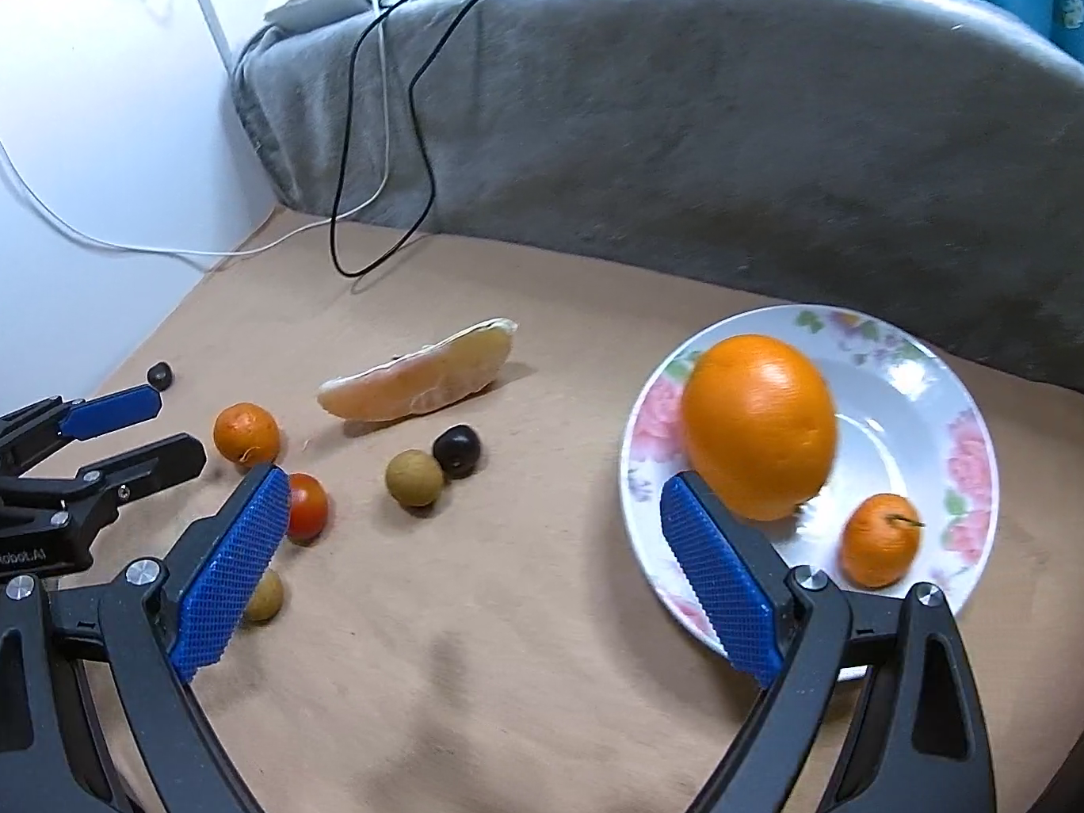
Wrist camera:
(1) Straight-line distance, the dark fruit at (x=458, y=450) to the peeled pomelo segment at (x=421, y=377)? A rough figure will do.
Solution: 49 mm
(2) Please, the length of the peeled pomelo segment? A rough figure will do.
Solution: 103 mm
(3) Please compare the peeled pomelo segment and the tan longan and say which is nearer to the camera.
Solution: the tan longan
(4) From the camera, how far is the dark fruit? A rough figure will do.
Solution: 223 mm
